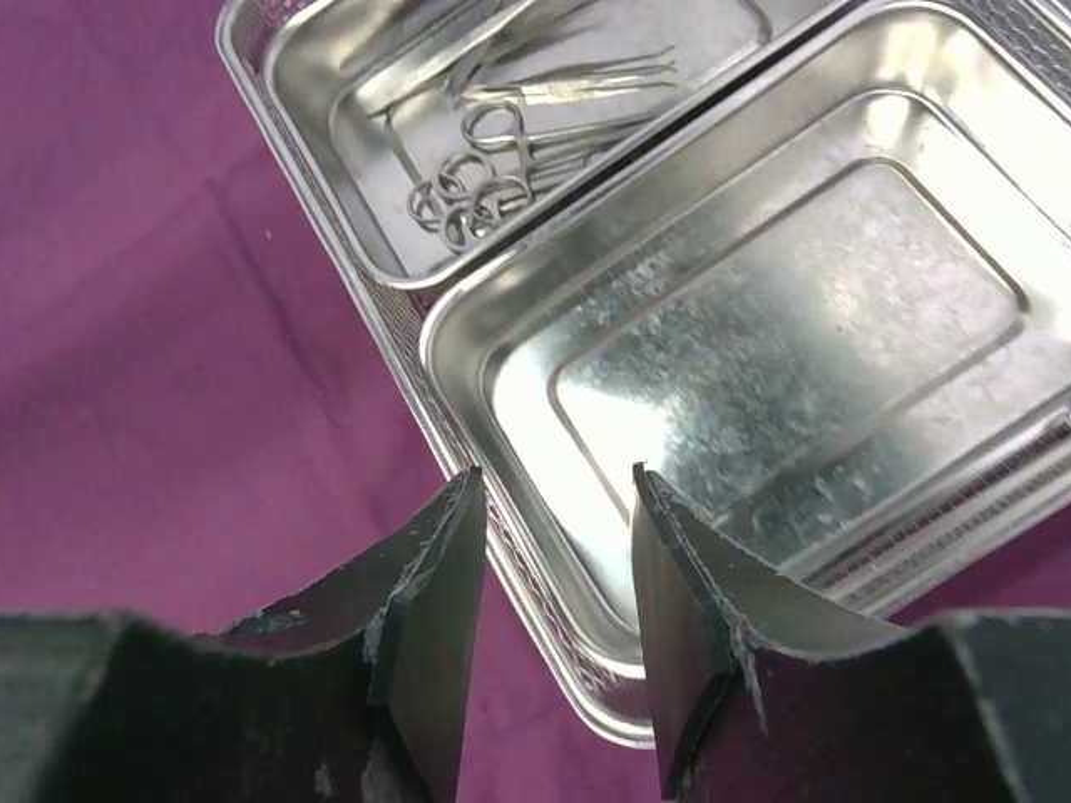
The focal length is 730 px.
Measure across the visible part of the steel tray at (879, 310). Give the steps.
Physical size ~ 18.0 cm
Opposite edges: (707, 109), (986, 549)
Apparent size = sqrt((986 - 707)**2 + (549 - 109)**2) = 521 px
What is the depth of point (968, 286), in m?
0.28
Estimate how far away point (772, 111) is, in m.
0.29
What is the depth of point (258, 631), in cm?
6.9
